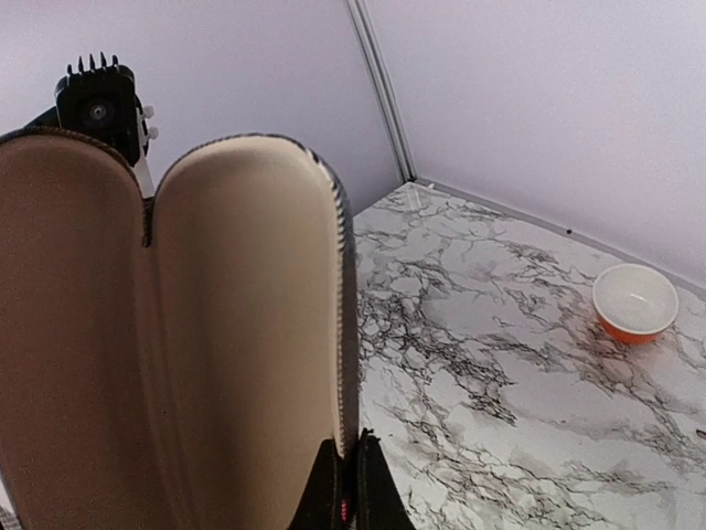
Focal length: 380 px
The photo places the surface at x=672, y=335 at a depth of 35.5 centimeters.
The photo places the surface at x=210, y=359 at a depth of 9.7 centimeters.
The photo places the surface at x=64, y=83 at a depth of 11.5 centimeters.
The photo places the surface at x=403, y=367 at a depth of 48.7 centimeters.
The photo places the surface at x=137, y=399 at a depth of 9.3 centimeters.
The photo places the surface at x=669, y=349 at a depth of 34.4 centimeters.
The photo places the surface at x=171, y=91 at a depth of 59.0 centimeters.
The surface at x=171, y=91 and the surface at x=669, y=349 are 86.1 centimeters apart.
